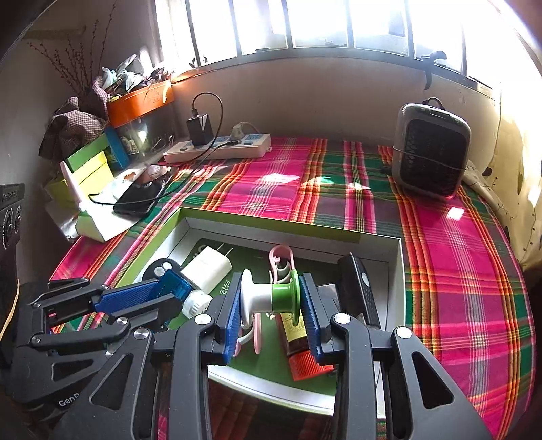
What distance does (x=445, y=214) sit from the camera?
0.219 m

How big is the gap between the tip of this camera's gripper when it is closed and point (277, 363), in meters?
0.066

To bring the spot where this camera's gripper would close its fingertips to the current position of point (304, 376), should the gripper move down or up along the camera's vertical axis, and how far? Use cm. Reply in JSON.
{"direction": "down", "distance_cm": 5.7}

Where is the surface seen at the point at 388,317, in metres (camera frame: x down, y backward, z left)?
(0.075, -0.140, -0.098)

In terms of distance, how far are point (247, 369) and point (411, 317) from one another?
14.4cm

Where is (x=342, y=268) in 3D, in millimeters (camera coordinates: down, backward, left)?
(34, -161, -60)

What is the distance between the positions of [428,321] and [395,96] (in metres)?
0.433

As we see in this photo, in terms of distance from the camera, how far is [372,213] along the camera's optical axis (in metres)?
0.238

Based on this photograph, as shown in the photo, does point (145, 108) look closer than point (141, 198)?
No

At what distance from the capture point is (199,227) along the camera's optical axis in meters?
0.245

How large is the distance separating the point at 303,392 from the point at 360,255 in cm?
13.2

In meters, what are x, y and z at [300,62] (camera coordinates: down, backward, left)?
(-0.372, -0.359, -0.069)

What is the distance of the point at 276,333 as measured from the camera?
15.0cm

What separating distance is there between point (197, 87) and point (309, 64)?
0.327 m

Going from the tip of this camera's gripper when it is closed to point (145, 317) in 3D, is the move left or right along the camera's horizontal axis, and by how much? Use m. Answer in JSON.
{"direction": "left", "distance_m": 0.079}

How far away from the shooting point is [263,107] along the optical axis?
464 millimetres

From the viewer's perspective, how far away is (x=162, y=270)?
0.598ft

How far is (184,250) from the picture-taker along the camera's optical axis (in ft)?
0.748

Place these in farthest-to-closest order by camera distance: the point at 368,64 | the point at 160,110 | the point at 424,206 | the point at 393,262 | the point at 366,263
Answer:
the point at 160,110
the point at 368,64
the point at 424,206
the point at 366,263
the point at 393,262

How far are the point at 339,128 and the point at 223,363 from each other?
0.490 meters

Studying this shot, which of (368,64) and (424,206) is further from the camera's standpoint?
(368,64)

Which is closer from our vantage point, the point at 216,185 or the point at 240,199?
the point at 240,199

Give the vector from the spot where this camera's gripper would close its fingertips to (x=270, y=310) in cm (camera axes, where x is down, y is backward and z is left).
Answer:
(0.9, 2.3, 0.1)

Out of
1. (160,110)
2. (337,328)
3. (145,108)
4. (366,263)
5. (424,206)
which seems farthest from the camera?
(160,110)

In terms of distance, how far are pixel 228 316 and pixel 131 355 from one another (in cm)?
4.4

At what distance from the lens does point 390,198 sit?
25.3 cm

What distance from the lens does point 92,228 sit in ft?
0.790
